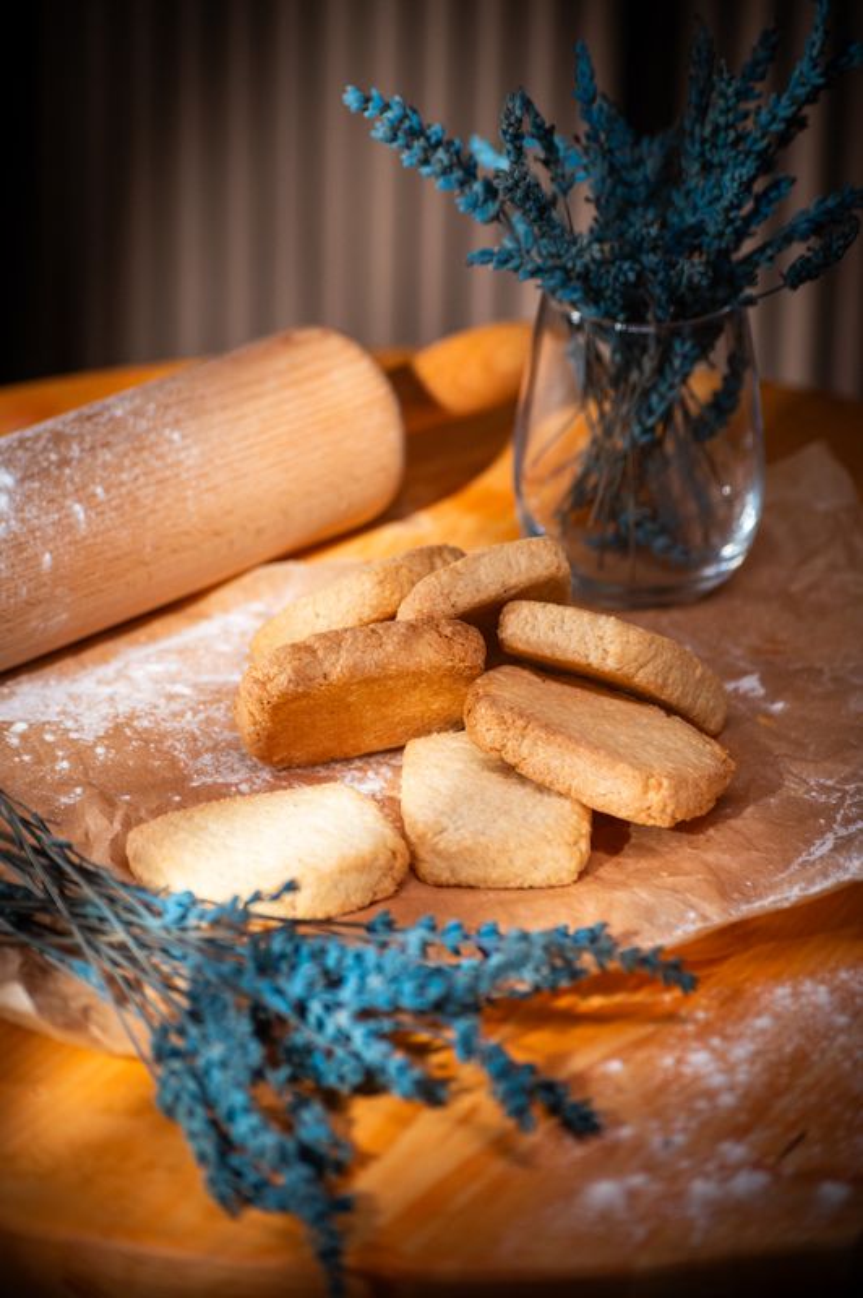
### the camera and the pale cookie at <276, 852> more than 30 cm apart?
Yes

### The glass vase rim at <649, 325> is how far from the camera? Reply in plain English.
Estimated at 80.9 cm.

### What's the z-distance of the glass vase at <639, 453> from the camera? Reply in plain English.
About 83.7 cm.

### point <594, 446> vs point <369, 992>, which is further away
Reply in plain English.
Point <594, 446> is the farther one.

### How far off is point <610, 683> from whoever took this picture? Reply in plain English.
Roughly 74.7 cm.

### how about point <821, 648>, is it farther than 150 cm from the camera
No

